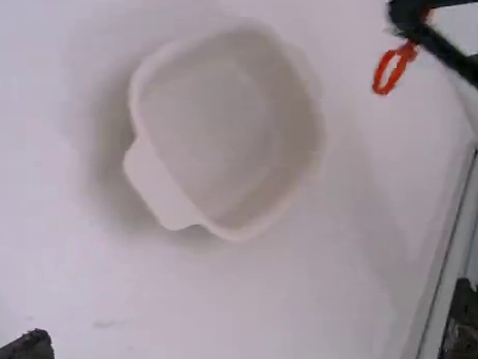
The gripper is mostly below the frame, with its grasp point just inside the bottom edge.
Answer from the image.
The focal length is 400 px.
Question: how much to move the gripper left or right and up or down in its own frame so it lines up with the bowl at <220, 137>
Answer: left 2.4 cm, down 2.7 cm

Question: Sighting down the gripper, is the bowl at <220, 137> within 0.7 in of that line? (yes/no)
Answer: no

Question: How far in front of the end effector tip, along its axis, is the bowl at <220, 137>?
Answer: 26.2 cm

